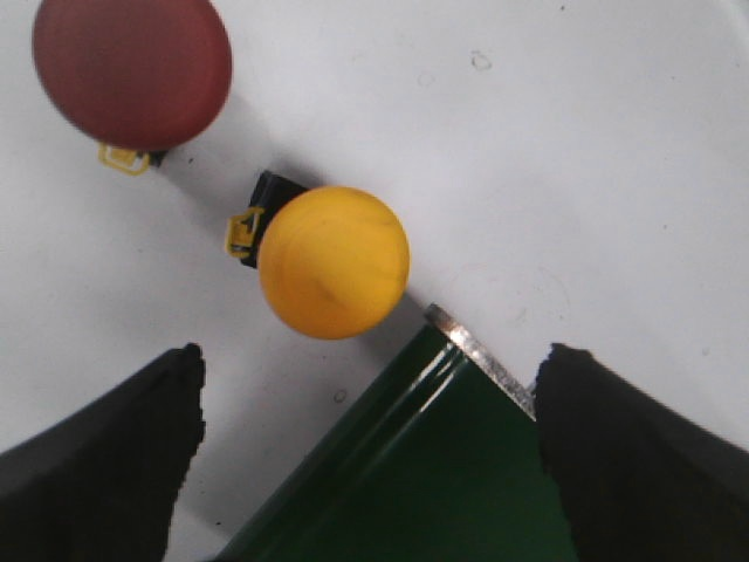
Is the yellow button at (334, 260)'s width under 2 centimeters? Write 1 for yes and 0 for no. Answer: 0
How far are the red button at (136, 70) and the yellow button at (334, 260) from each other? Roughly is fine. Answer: 6 centimeters
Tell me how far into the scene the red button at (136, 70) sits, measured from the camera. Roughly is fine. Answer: 12 centimeters
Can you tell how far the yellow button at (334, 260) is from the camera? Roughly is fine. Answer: 14 centimeters
